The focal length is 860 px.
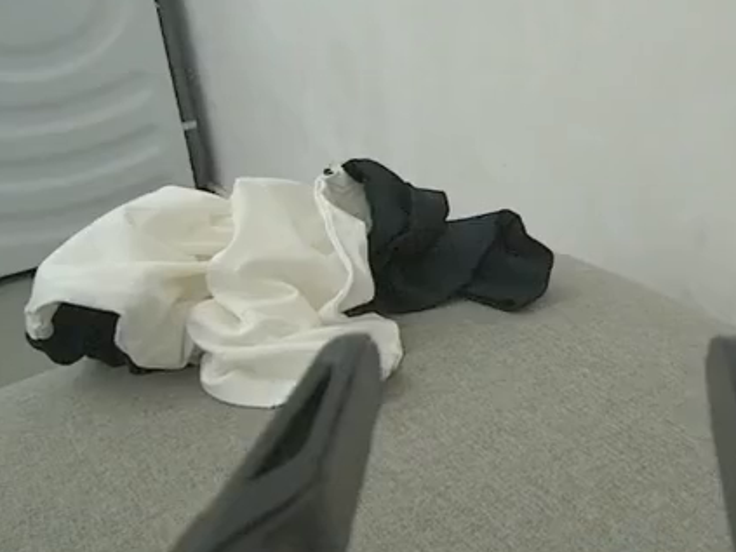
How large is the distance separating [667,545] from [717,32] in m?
0.430

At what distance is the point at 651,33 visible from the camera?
0.657 m

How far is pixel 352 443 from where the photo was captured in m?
0.101

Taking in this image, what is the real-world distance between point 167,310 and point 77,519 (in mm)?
125

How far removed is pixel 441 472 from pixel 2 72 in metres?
1.467

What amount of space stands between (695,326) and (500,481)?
207mm

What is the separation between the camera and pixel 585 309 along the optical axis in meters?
0.529

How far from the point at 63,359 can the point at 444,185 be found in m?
0.593

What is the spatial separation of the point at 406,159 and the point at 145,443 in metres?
0.721

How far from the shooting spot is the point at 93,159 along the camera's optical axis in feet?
5.695

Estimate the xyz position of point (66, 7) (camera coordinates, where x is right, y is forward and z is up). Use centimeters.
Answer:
(-50.4, 163.3, 46.1)

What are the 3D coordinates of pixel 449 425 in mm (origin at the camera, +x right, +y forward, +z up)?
(39, 407, -71)

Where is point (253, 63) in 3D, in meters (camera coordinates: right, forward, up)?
(-0.182, 1.518, 0.354)

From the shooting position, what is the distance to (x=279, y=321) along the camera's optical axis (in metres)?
0.475

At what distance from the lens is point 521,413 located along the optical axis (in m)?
0.410

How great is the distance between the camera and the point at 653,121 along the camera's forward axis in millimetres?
684

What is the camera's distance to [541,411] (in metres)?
0.407

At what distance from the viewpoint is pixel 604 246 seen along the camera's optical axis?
2.590ft
